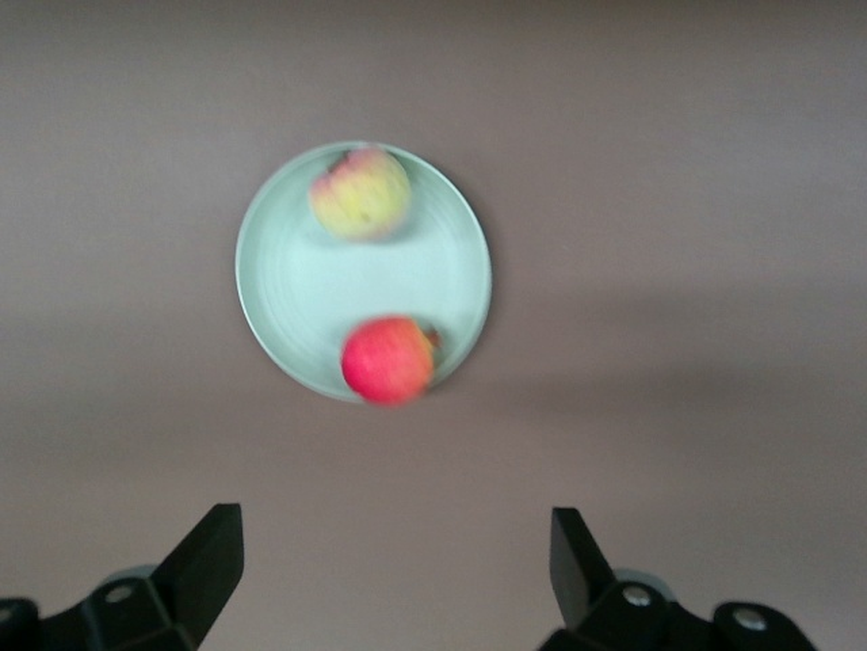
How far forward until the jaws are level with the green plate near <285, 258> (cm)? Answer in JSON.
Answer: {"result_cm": 33.6}
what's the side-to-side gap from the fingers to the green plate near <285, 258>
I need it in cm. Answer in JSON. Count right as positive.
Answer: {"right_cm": -12.7}
